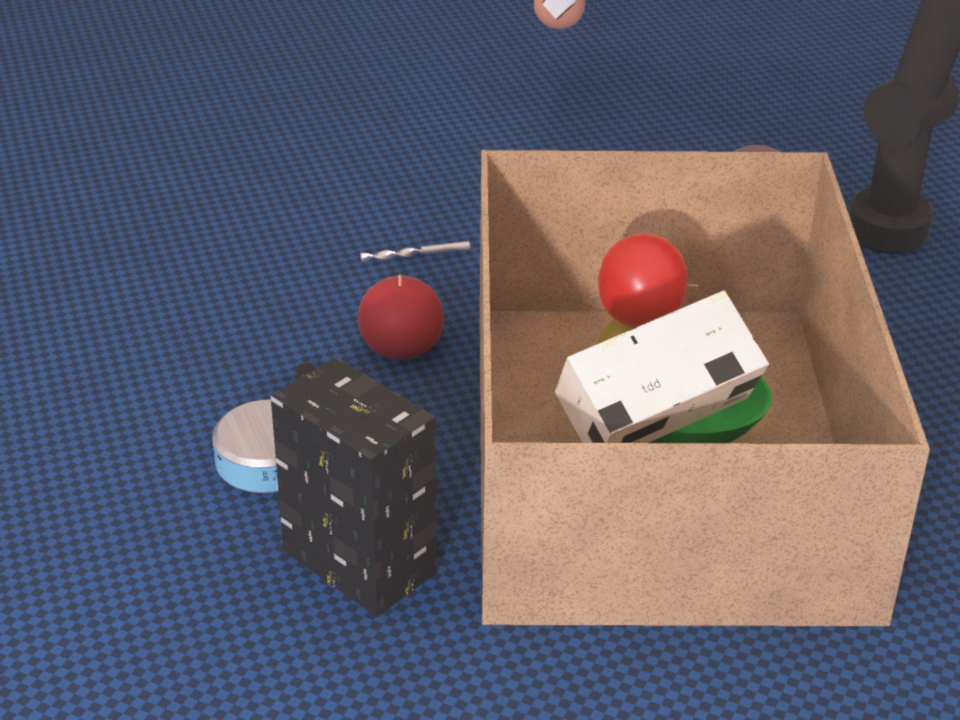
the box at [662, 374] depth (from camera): 1.18 m
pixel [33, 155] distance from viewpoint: 1.75 m
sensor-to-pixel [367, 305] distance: 1.44 m
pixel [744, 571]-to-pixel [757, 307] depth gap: 0.34 m
